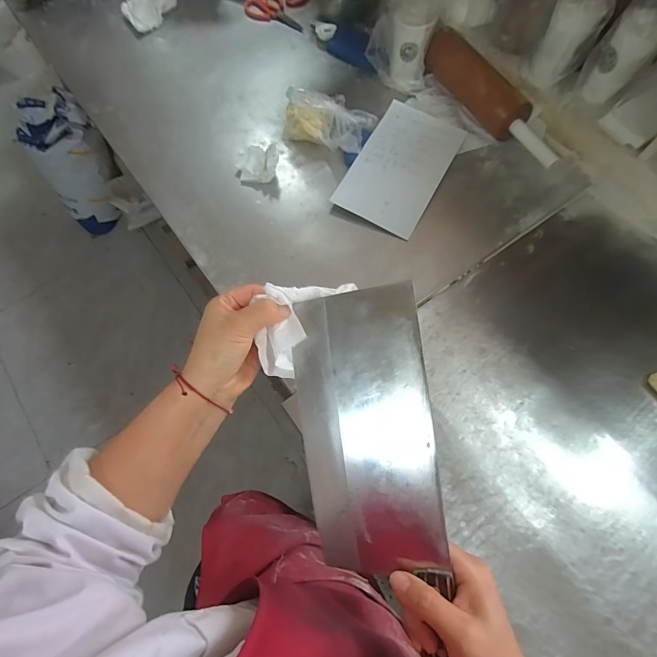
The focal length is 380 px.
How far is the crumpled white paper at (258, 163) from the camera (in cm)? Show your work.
Edge pixels: (236, 163), (277, 163)
Real size ~ 8.0 cm
Apparent size = 277 - 236 = 41 px
Distance = focal length * real size / apparent size = 380 * 8.0 / 41 = 74.1 cm
